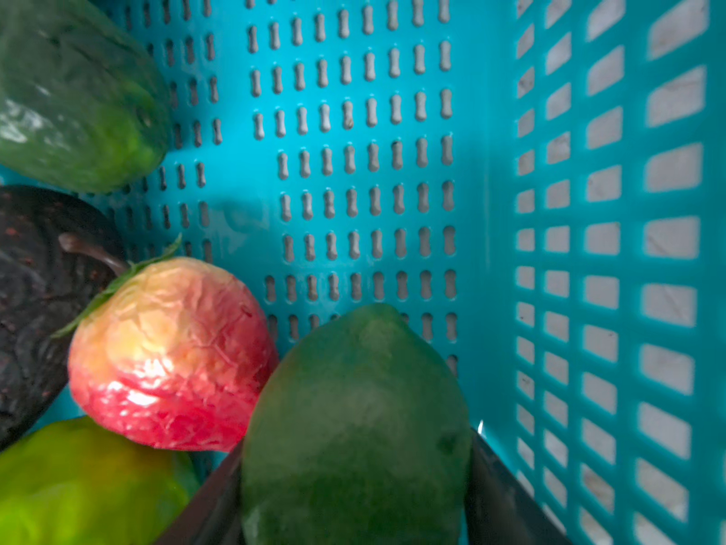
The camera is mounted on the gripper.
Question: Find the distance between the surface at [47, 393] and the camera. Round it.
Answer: 11 centimeters.

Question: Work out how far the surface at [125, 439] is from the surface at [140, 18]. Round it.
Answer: 15 centimeters.

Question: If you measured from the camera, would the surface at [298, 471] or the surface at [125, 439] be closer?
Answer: The surface at [298, 471].

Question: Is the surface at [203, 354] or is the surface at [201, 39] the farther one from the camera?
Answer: The surface at [201, 39].

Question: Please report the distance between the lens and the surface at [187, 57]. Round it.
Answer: 12 centimeters.

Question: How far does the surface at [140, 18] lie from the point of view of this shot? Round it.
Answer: 12 centimeters.

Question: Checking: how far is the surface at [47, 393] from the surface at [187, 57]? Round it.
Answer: 13 centimeters.

